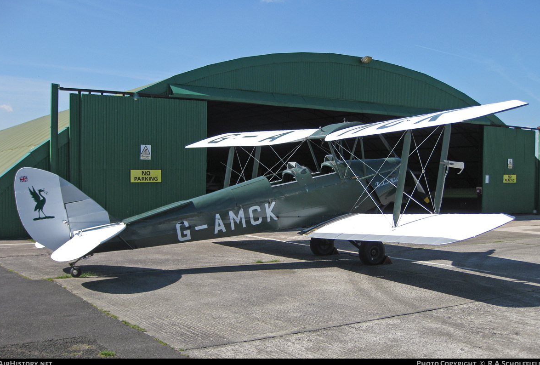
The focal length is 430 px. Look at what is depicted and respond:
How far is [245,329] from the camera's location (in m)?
4.64

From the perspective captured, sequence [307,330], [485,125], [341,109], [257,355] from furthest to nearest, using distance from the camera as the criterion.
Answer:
[485,125] > [341,109] > [307,330] > [257,355]

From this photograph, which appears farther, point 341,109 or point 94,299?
point 341,109

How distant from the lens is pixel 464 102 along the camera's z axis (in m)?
22.2

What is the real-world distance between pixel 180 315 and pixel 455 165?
6023mm

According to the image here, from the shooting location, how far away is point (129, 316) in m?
4.97

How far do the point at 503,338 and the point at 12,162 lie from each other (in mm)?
15500

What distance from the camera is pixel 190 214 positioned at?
25.6ft

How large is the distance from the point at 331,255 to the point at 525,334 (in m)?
5.48

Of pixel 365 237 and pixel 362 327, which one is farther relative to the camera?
pixel 365 237

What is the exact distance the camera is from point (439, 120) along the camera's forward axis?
7.07 m

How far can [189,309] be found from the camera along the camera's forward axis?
5.38 meters

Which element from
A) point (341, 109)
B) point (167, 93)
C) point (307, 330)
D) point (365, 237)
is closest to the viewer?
point (307, 330)

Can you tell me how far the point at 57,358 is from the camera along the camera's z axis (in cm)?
368

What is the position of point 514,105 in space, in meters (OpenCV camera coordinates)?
(3.77, -1.19, 6.56)

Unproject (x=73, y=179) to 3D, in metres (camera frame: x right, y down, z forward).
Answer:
(-6.07, -0.08, 13.18)

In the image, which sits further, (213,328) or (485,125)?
(485,125)

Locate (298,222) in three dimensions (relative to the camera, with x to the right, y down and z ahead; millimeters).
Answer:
(613, 865, 9162)

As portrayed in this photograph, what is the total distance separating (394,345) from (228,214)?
463cm

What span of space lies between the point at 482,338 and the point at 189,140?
39.4ft

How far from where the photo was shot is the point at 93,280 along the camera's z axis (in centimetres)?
681

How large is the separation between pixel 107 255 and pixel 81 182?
15.6 feet

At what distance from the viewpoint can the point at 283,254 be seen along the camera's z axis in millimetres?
10053
